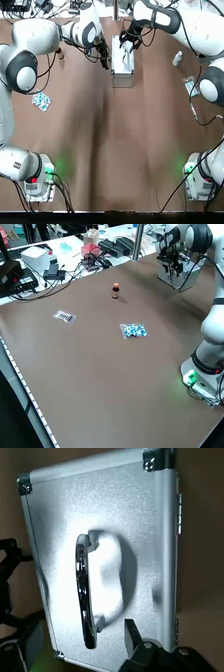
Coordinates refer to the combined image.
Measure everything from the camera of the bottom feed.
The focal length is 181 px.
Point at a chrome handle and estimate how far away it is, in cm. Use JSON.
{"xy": [83, 593], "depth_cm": 14.9}
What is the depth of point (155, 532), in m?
0.152
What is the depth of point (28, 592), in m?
0.480
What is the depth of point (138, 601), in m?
0.179
